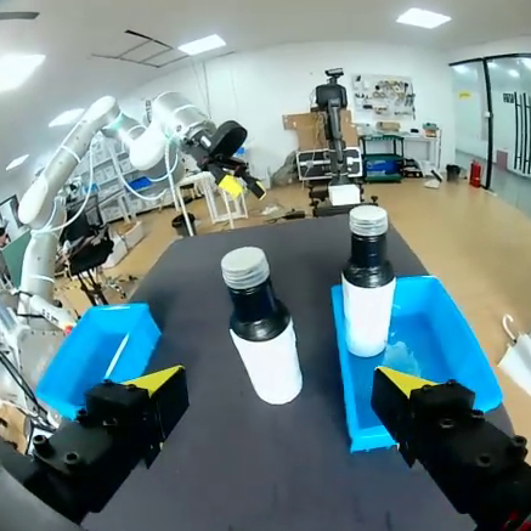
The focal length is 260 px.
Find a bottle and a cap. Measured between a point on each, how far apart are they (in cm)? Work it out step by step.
Bottle: at (263, 337), depth ~ 23.3 cm
Cap: at (244, 265), depth ~ 20.8 cm
Offset in the image plane ~ 6.6 cm
Depth offset = 23.3 - 20.8 = 2.5 cm
Distance = sqrt(offset in the image plane**2 + depth offset**2) = sqrt(6.6**2 + 2.5**2) = 7.1 cm
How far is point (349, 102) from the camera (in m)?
3.415
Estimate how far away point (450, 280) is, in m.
1.602
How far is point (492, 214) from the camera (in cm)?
233.1
